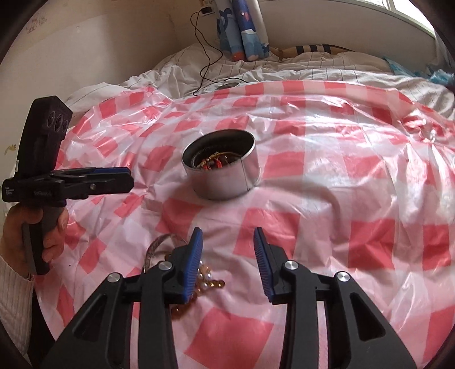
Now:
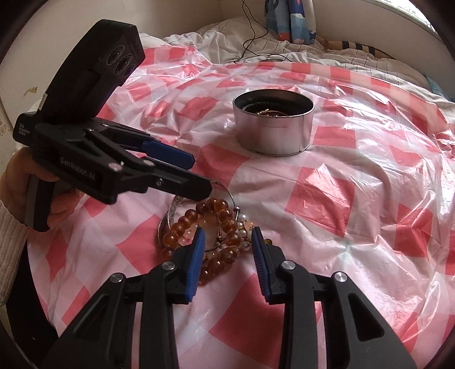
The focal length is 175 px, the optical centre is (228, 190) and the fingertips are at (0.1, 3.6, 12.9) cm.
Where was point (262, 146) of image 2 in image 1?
[213, 194]
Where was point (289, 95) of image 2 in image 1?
[234, 133]
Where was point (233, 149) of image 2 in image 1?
[189, 200]
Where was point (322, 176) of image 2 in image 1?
[266, 214]
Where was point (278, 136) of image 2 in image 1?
[224, 183]
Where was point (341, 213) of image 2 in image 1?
[286, 246]
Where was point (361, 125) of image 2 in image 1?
[313, 142]
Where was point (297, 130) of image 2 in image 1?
[241, 172]
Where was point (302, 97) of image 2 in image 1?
[246, 134]
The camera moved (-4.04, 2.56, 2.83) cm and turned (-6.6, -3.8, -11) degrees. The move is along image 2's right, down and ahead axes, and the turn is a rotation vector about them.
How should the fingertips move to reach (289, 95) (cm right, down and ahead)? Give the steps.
Same point in image 1: (234, 133)
Lens distortion: too large to triangulate
Estimated depth ≈ 20.5 cm
Right of the camera ≈ 8.3 cm
Down from the camera ≈ -13.1 cm
From the fingertips = (right, down, depth) - fingertips = (8.3, -13.1, 20.5) - (0.1, 3.6, 12.9) = (8.2, -16.7, 7.6) cm
Between the fingers? no
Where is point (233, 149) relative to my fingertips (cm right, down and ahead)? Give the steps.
Same point in image 1: (189, 200)
Lens distortion: small
Without the rotation = (189, 200) rotated by (6.6, 3.8, 11) degrees = (202, 173)
Parallax in x = 202 - 233 = -31 px
Pixels from centre = 202 - 228 = -26 px
Depth = (focal length × move right - pixels from centre × move ahead) / parallax = (175 × (-4.04) - (-26) × 2.83) / (-31) = (-707 - (-73.58)) / (-31) = -633.42 / (-31) = 20.4 cm
Right of the camera = (x - centre x) × depth / focal length = (233 - 228) × 20.4 / 175 = 0.6 cm
Down from the camera = (y - centre y) × depth / focal length = (149 - 190) × 20.4 / 175 = -4.8 cm
From the fingertips = (right, down, depth) - fingertips = (0.6, -4.8, 20.4) - (0.1, 3.6, 12.9) = (0.5, -8.4, 7.5) cm
Between the fingers? no
